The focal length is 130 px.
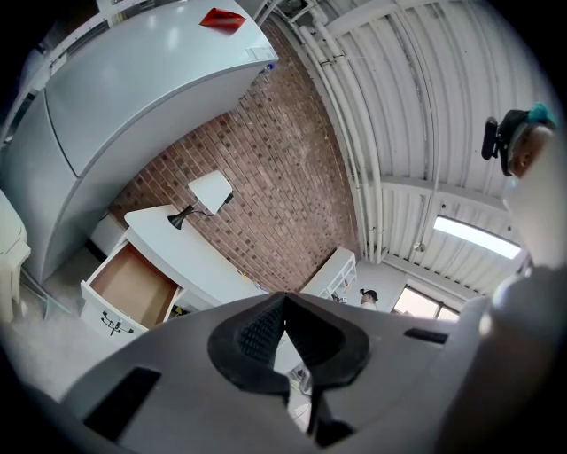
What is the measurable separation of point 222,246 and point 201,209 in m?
0.494

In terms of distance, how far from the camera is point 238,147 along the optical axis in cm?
94.3

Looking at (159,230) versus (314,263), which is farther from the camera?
(314,263)

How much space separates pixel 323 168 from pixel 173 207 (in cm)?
155.1

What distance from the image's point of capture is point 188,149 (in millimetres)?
751

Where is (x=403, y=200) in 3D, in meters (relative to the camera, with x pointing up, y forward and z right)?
(0.407, 1.676, 1.898)

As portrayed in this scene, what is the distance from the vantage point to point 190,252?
1.929 ft

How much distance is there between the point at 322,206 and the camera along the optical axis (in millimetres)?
1653

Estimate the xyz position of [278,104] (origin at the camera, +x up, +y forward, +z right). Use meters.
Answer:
(1.131, 0.981, -0.042)

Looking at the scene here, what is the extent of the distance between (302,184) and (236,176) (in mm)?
695

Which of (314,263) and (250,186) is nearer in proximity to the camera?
(250,186)

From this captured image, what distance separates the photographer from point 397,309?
212.2 centimetres

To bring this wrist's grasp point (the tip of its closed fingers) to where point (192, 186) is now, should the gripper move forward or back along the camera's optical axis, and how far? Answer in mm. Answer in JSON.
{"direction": "forward", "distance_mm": 461}

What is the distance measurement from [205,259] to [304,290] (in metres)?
1.527

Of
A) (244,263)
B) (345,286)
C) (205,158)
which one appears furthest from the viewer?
(345,286)

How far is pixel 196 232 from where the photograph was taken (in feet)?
2.888

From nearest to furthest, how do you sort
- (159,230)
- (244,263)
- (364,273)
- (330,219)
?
(159,230), (244,263), (330,219), (364,273)

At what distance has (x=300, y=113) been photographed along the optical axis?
1.124 m

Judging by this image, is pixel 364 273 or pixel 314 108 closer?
pixel 314 108

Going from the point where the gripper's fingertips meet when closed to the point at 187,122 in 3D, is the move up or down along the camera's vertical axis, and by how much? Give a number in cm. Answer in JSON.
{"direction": "up", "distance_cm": 62.4}

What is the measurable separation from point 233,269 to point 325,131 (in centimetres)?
176.9

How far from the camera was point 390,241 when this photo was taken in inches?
96.83

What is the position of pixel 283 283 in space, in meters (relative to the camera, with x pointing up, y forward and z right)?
(-0.744, 1.675, 0.010)

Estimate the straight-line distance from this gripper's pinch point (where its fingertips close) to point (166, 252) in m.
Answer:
0.516

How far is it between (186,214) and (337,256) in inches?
77.71

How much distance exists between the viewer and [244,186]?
1.067 metres

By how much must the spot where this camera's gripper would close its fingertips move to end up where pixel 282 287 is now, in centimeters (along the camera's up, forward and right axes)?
(-75.9, 157.6, -2.1)
